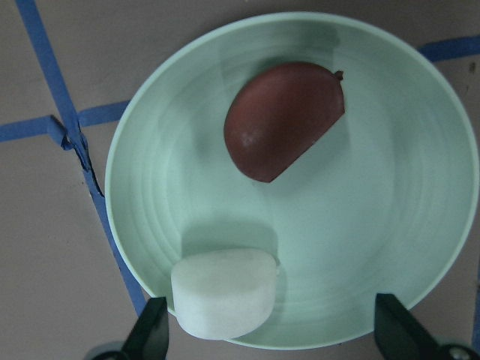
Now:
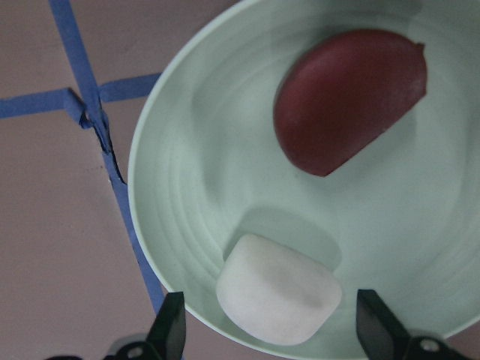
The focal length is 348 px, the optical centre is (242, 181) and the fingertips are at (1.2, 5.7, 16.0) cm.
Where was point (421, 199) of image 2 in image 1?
[361, 198]
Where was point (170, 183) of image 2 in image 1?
[143, 195]
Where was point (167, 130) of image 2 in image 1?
[138, 149]
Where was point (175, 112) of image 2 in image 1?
[144, 133]
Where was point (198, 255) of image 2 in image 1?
[173, 259]
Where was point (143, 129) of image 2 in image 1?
[116, 149]
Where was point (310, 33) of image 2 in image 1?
[253, 65]
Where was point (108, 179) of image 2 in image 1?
[89, 194]
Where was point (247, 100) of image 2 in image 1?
[205, 121]
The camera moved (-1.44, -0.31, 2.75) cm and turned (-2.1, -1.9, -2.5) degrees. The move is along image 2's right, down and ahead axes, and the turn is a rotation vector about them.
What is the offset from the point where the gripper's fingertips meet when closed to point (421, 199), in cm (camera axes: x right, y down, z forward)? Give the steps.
In image 1: (361, 198)
Lens distortion: small
Corrected for the turn = (361, 198) rotated by (2.1, 1.9, 2.5) degrees = (373, 191)
Shift in x = 373 − 421 = -48 px
Pixels from centre = 373 − 242 = 131 px
Depth = (focal length × move right − pixels from centre × move ahead) ÷ shift = (348 × (-1.44) − 131 × 2.75) ÷ (-48) = (-501.12 − 360.25) ÷ (-48) = -861.37 ÷ (-48) = 17.9 cm
Right of the camera = (x − centre x) × depth ÷ focal length = (421 − 242) × 17.9 ÷ 348 = 9.2 cm
Down from the camera = (y − centre y) × depth ÷ focal length = (199 − 181) × 17.9 ÷ 348 = 0.9 cm
Offset = (right, down, depth) − fingertips = (9.2, 0.9, 17.9) − (1.2, 5.7, 16.0) = (8.0, -4.8, 1.9) cm
Between the fingers? no
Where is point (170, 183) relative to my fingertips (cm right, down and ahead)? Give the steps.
In image 1: (143, 195)
Lens distortion: small
Corrected for the turn = (143, 195) rotated by (2.1, 1.9, 2.5) degrees = (155, 178)
Shift in x = 155 − 170 = -15 px
Pixels from centre = 155 − 242 = -87 px
Depth = (focal length × move right − pixels from centre × move ahead) ÷ shift = (348 × (-1.44) − (-87) × 2.75) ÷ (-15) = (-501.12 − (-239.25)) ÷ (-15) = -261.87 ÷ (-15) = 17.5 cm
Right of the camera = (x − centre x) × depth ÷ focal length = (170 − 242) × 17.5 ÷ 348 = -3.6 cm
Down from the camera = (y − centre y) × depth ÷ focal length = (183 − 181) × 17.5 ÷ 348 = 0.1 cm
Offset = (right, down, depth) − fingertips = (-3.6, 0.1, 17.5) − (1.2, 5.7, 16.0) = (-4.8, -5.6, 1.5) cm
Between the fingers? no
